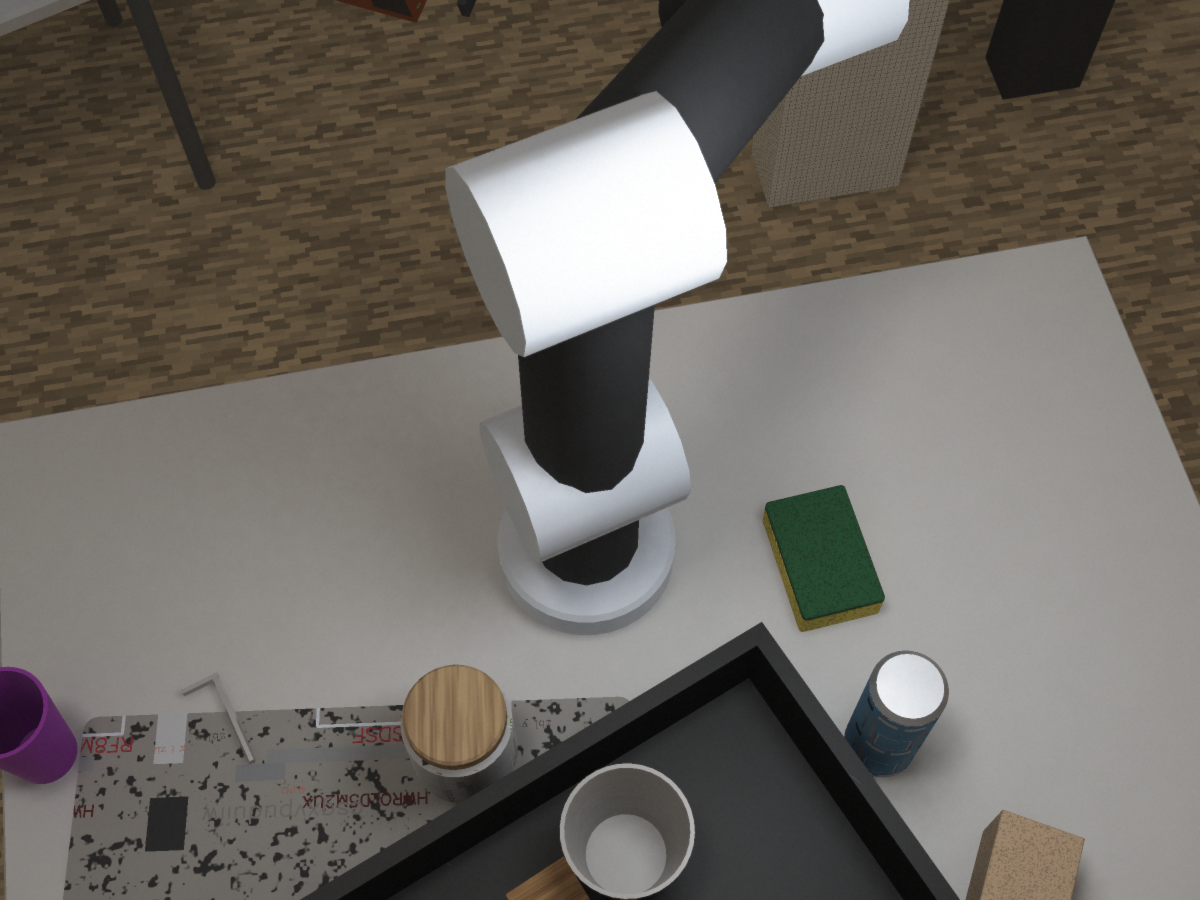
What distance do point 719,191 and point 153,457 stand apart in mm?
1271

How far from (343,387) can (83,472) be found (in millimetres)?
221

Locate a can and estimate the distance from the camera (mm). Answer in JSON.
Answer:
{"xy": [897, 711], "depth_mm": 1013}

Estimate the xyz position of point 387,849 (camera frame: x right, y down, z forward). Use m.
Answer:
(-0.144, 0.270, 1.030)

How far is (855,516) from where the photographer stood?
1.192m

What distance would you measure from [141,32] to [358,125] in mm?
429

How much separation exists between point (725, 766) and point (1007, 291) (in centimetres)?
49.5

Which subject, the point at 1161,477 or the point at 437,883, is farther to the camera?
the point at 1161,477

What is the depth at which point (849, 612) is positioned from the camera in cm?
116.5

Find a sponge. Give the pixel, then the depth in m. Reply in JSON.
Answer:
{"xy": [822, 558], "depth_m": 1.175}

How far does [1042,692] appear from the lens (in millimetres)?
1158

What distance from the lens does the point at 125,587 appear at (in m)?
1.201

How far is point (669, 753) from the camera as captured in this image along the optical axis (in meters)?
1.133

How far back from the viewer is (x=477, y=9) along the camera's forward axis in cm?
249.9

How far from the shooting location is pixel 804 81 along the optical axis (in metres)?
2.063

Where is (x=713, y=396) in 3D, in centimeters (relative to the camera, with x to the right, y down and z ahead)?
(9.5, -4.5, 127.8)

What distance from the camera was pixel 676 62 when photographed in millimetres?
833

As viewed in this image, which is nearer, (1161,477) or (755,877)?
(755,877)

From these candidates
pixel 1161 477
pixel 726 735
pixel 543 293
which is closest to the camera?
pixel 543 293
